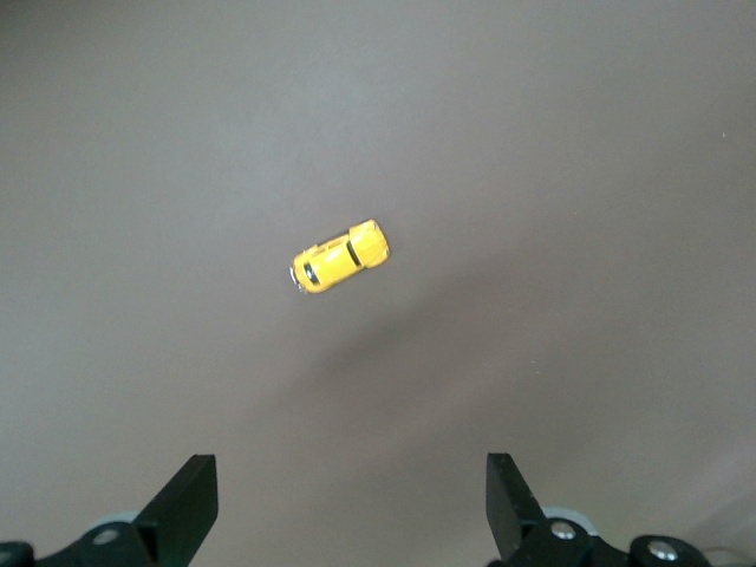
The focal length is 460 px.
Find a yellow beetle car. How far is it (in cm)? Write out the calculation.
Location: (334, 260)
Edge pixels: (294, 279), (384, 237)
Apparent size = √((384 − 294)² + (279 − 237)²) = 99 px
Actual size ≈ 10.9 cm
Distance = focal length × actual size / apparent size = 460 × 10.9 / 99 = 50.6 cm
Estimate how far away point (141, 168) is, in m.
0.48
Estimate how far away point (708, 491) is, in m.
0.61
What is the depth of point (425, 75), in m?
0.48
